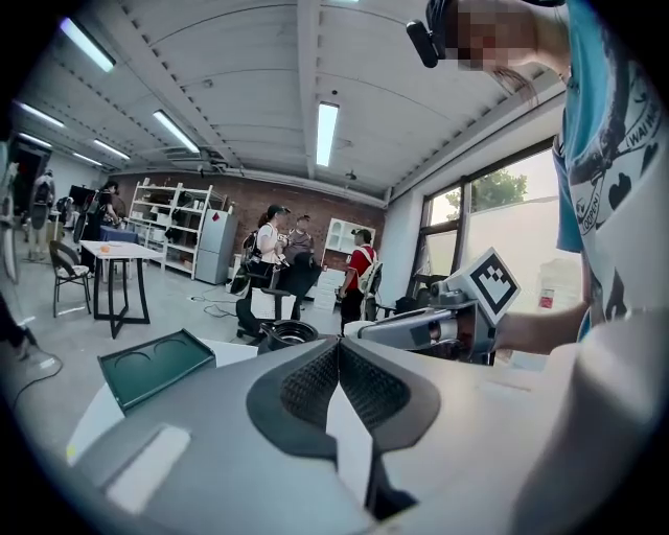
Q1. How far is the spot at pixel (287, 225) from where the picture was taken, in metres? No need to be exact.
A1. About 3.24 m

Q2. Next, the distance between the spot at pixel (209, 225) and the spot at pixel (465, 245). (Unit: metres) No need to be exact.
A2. About 4.17 m

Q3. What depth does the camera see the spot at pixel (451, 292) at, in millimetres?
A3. About 164 mm

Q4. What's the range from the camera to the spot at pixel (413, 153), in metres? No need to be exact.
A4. About 1.92 m

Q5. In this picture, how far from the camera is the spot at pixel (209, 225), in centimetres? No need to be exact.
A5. About 249 cm

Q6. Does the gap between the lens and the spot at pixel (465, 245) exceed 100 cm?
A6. Yes

